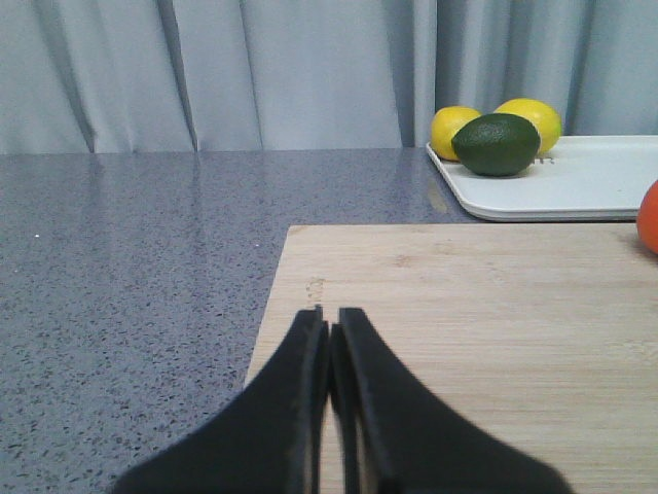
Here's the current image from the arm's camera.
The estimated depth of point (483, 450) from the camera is 2.5 inches.
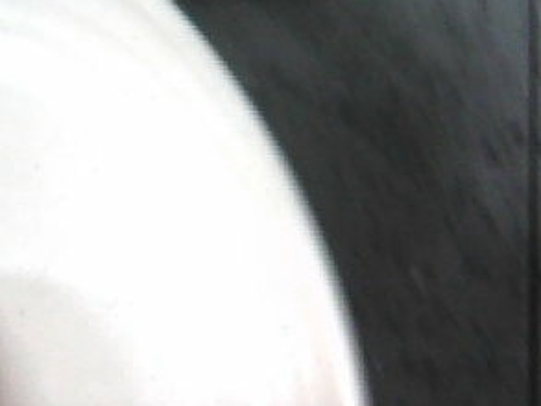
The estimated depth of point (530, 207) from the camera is 7.3 inches.
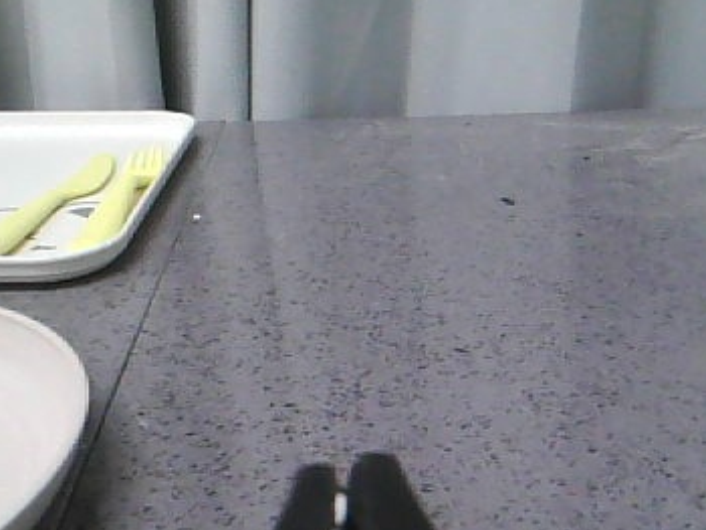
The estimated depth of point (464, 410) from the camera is 13.0 inches.
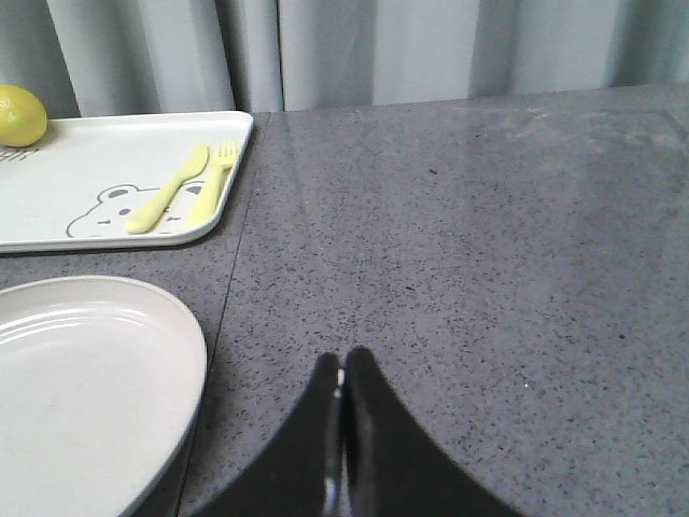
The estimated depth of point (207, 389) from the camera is 11.7 inches.
